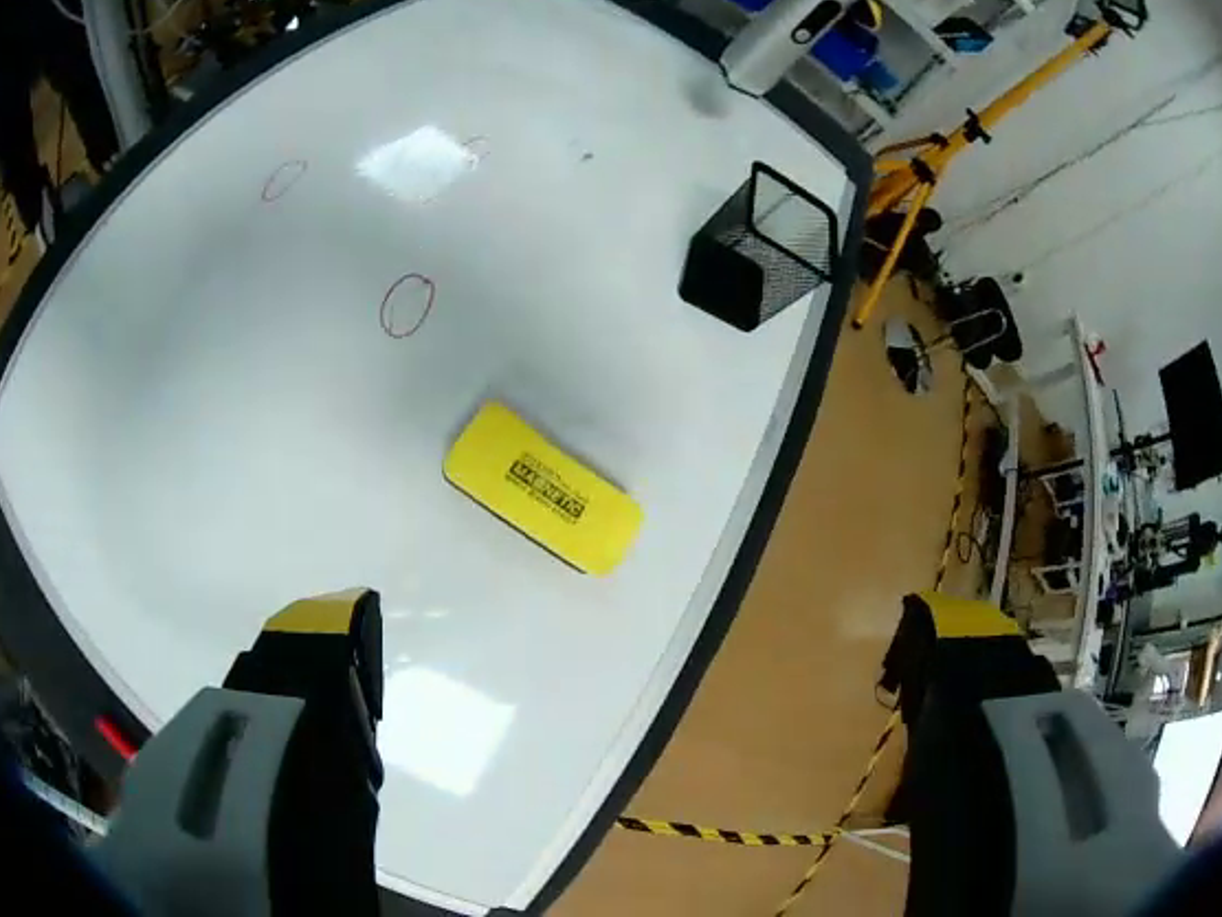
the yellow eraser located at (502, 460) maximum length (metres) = 0.110
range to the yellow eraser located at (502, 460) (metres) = 0.235
